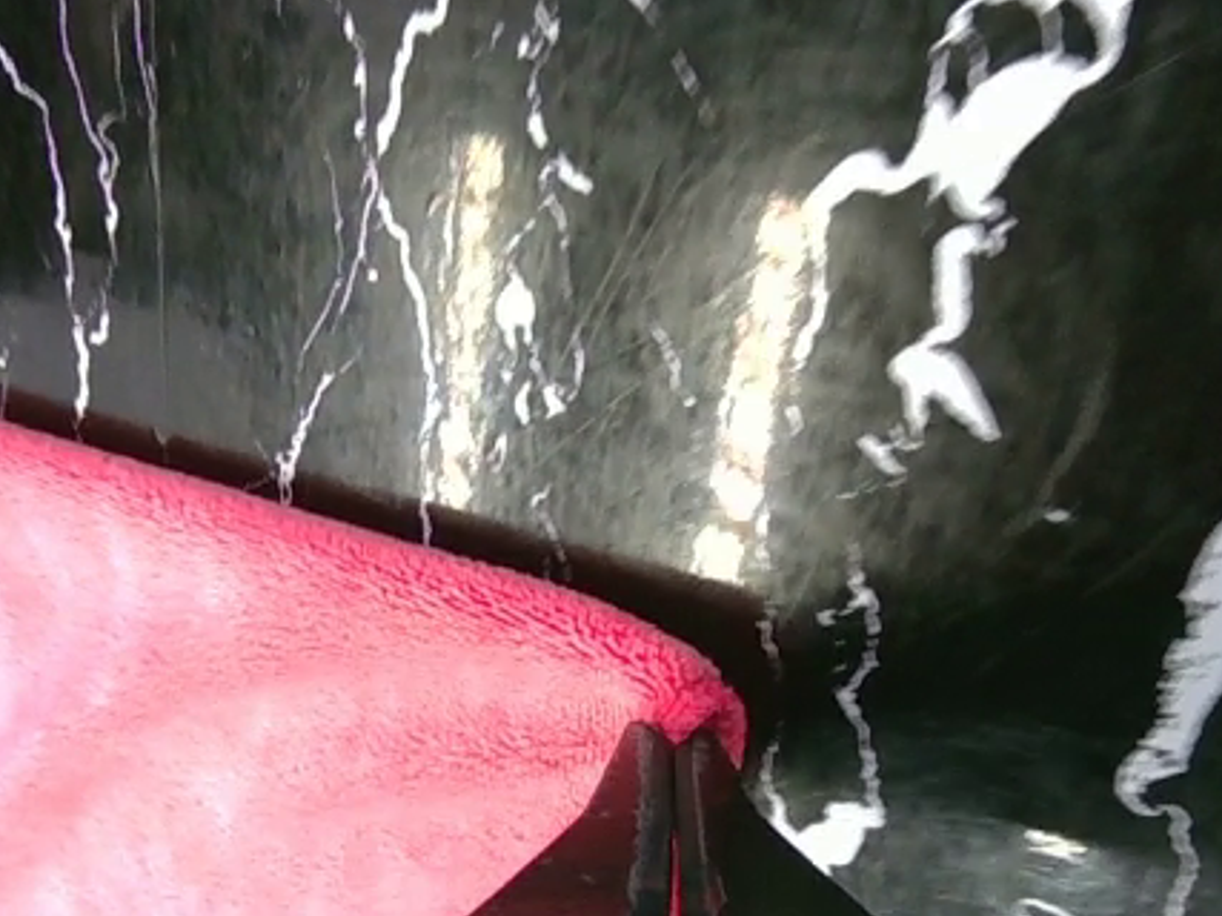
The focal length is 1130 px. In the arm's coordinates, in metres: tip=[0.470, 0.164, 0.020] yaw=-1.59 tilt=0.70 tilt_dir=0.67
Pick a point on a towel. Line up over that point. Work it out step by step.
Towel: at (93, 697)
Spot straight below the gripper: (702, 722)
Error right in the picture ≈ -0.133 m
Error up in the picture ≈ -0.023 m, after correcting for the viewing angle (in raw pixels, the point is above the landing spot)
Picture right, in the arm's axes = (cos(yaw), sin(yaw)) = (cos(-1.59), sin(-1.59)) = (-0.019, -1.000)
Picture up, in the arm's axes = (-sin(yaw), cos(yaw)) = (1.000, -0.019)
Move = error right × picture right + error up × picture up = -0.133 × (-0.019, -1.000) + (-0.023) × (1.000, -0.019) = (-0.020, 0.133) m
New position = tip + move = (0.470, 0.164) + (-0.020, 0.133) = (0.450, 0.297) m
Length of the move = √((-0.020)² + 0.133²) = 0.134 m
Lined up to begin with (within 0.02 m)? 0.134 ≥ 0.02, so no
